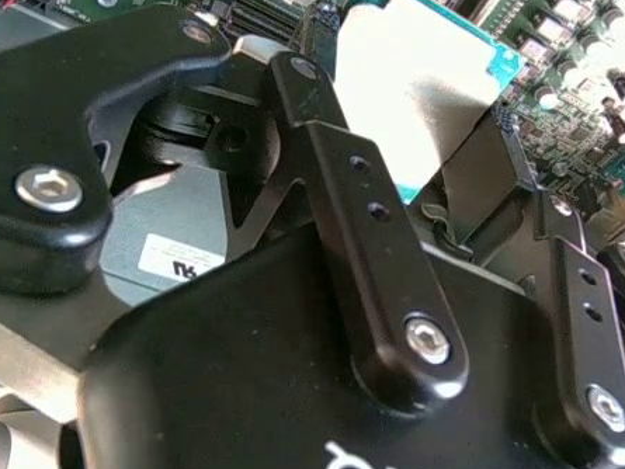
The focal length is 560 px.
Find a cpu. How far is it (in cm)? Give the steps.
Position in the image: (422, 65)
Edges: (341, 26), (468, 133)
Size in pixels = √((468 - 341)² + (133 - 26)²) = 166 px
True size ≈ 5.1 cm
Depth = focal length · true size / size in pixels = 560 · 5.1 / 166 = 17.2 cm
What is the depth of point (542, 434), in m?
0.082
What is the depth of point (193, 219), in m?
0.242
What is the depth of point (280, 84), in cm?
11.3
